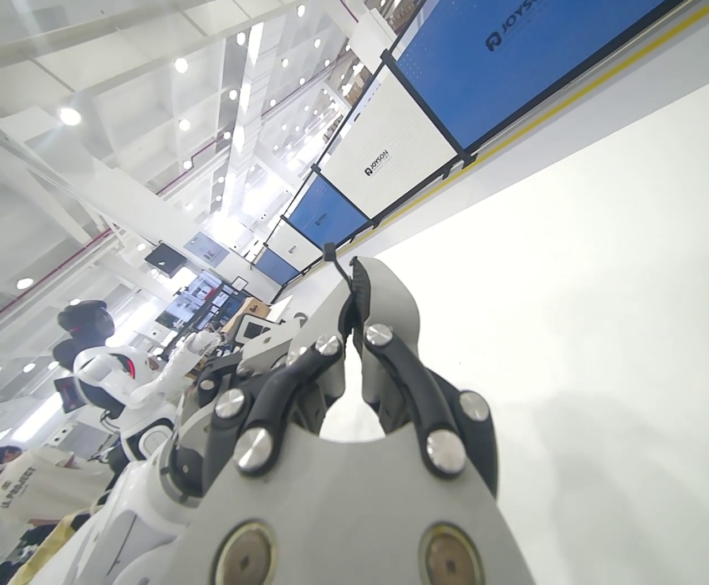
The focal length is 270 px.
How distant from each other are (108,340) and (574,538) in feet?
6.467

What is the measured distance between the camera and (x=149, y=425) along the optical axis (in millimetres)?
1252

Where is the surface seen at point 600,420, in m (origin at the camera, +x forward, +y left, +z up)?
(0.160, -0.155, -0.091)

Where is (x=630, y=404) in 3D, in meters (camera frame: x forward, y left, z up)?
(0.155, -0.169, -0.079)

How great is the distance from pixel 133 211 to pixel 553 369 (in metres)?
6.695

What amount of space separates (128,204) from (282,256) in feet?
10.730

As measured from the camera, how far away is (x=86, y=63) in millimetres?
3838

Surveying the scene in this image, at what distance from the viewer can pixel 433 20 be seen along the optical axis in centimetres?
168.7

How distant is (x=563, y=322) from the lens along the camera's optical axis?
21.5cm

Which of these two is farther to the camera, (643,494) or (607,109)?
(607,109)

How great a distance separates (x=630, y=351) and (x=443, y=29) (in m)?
2.354

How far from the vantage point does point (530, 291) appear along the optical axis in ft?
0.847

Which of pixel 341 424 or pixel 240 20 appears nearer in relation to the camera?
pixel 341 424

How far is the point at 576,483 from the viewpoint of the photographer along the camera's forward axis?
151mm

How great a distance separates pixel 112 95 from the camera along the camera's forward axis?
427.3 centimetres

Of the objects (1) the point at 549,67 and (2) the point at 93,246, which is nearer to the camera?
(1) the point at 549,67

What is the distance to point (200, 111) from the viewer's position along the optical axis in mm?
5412
